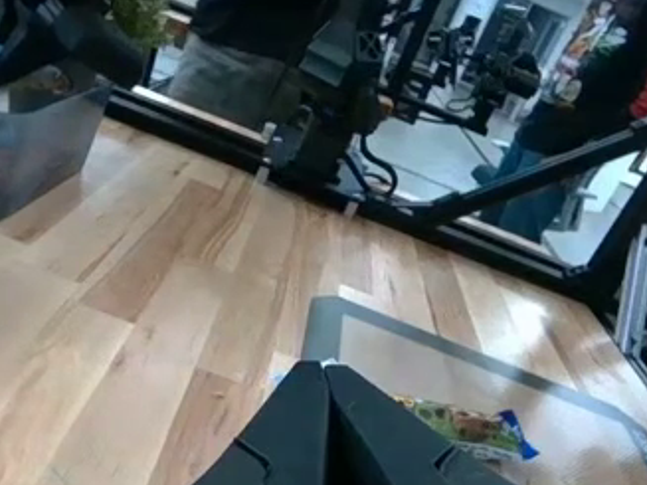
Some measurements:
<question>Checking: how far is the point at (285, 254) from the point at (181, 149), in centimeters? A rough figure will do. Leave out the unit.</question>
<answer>23</answer>
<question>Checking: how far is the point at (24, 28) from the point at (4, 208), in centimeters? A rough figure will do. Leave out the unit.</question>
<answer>14</answer>
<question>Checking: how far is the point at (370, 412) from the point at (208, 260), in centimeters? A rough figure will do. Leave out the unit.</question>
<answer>44</answer>
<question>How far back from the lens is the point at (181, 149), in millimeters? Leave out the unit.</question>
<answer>733</answer>
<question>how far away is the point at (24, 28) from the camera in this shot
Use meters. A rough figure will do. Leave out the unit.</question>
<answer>0.47</answer>
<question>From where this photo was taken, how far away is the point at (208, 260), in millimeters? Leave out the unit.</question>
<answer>510</answer>
